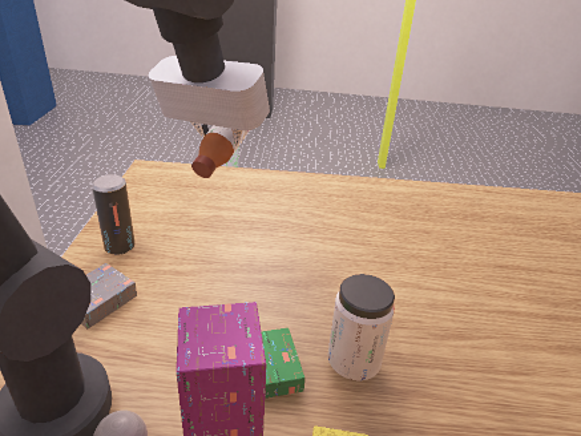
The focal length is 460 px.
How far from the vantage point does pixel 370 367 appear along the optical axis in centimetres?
59.8

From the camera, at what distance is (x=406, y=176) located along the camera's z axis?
8.064ft

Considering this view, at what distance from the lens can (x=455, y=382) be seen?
0.625m

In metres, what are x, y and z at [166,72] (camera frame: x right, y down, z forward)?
(-0.157, -0.184, 0.573)

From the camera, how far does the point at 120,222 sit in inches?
29.81

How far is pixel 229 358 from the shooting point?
364mm

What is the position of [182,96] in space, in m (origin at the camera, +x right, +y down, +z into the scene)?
(-0.134, -0.152, 0.567)

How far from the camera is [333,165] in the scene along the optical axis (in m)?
2.514

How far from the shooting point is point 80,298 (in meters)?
0.448

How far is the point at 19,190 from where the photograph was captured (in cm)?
111.7

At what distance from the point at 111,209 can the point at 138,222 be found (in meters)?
0.141

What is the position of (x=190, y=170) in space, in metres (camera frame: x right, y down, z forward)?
(-0.230, -0.109, 1.055)

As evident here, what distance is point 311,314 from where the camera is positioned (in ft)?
2.322
